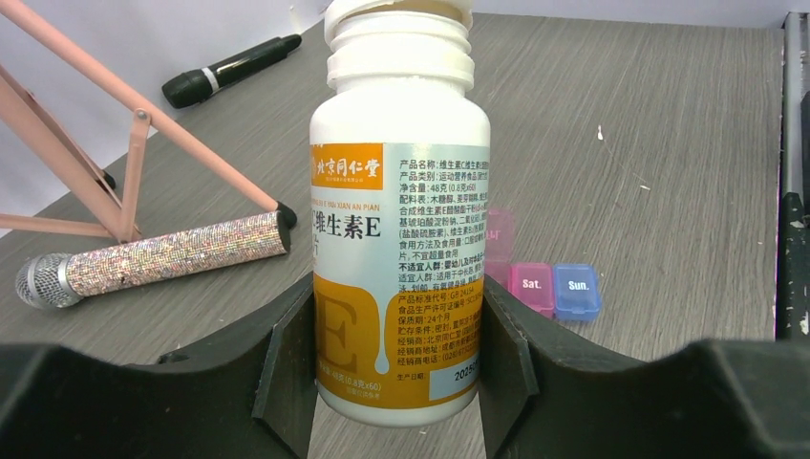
**Question:** Report fingertip-to-white pill bottle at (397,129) range.
**Answer:** 70 millimeters away.

